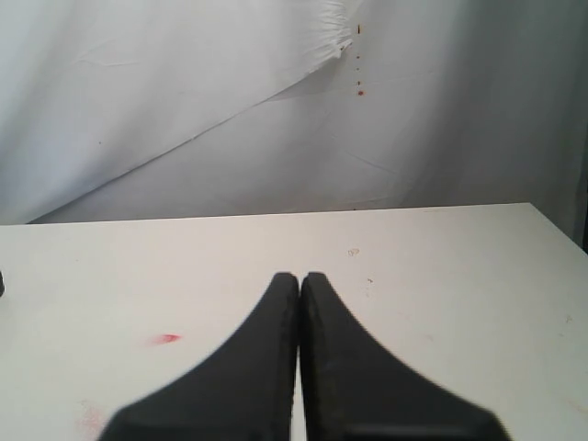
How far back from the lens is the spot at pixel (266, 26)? 0.831 meters
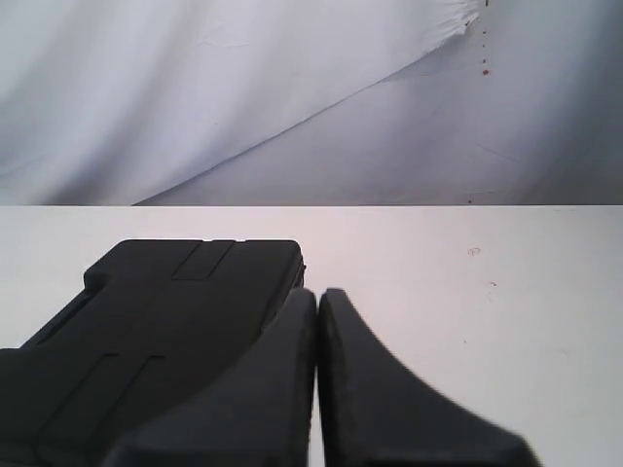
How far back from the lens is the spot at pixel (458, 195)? 0.946 meters
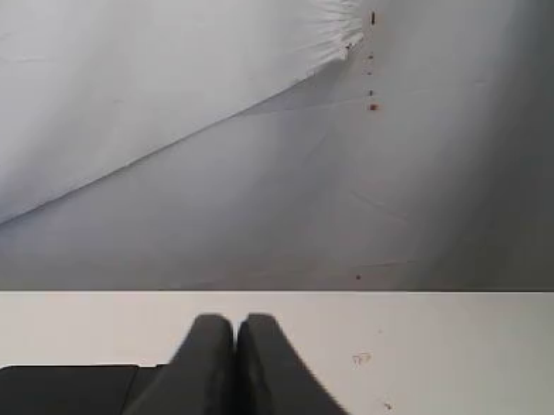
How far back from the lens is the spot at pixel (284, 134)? 0.923 meters
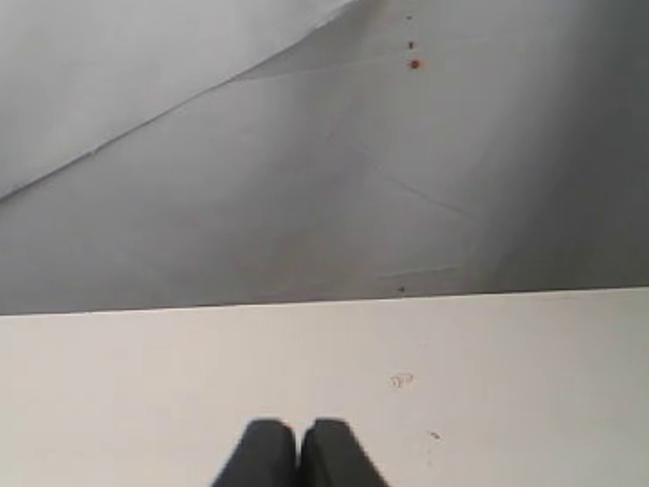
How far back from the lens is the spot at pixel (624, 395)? 0.555 meters
